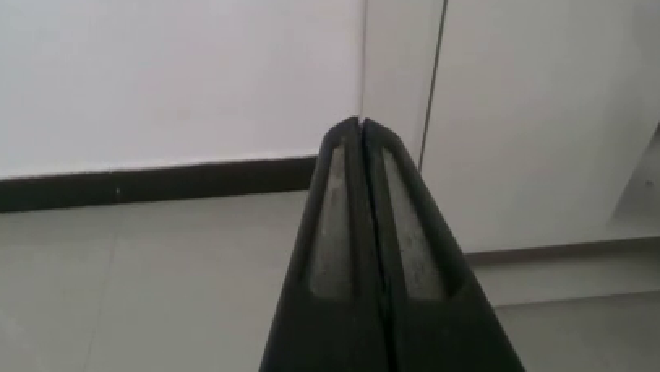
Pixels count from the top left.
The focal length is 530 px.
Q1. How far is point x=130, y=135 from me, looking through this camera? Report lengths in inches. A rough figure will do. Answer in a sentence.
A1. From the lens, point x=130, y=135 is about 29 in away.

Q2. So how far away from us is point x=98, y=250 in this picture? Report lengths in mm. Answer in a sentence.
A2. The camera sees point x=98, y=250 at a depth of 762 mm.

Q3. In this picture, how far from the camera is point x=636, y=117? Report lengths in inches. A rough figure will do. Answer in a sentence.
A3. Point x=636, y=117 appears at a camera distance of 20 in.

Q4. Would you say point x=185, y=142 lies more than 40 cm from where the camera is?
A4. yes

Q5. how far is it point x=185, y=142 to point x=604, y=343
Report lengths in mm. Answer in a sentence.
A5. The Euclidean distance from point x=185, y=142 to point x=604, y=343 measures 638 mm.

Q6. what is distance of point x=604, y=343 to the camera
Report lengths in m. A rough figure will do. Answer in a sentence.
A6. Point x=604, y=343 lies at roughly 0.72 m from the camera.

